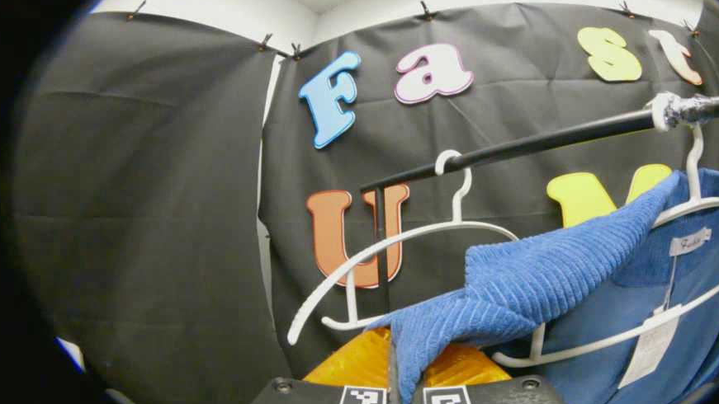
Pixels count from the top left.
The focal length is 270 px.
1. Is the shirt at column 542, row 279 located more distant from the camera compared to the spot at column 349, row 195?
no
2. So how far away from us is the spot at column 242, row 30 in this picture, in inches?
approximately 43.1in
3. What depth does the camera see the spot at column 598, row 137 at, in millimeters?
approximately 125mm
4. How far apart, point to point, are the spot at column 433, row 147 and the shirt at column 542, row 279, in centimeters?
approximately 51.2cm
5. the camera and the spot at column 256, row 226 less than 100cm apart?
yes
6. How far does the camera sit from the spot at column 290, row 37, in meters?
approximately 1.367m
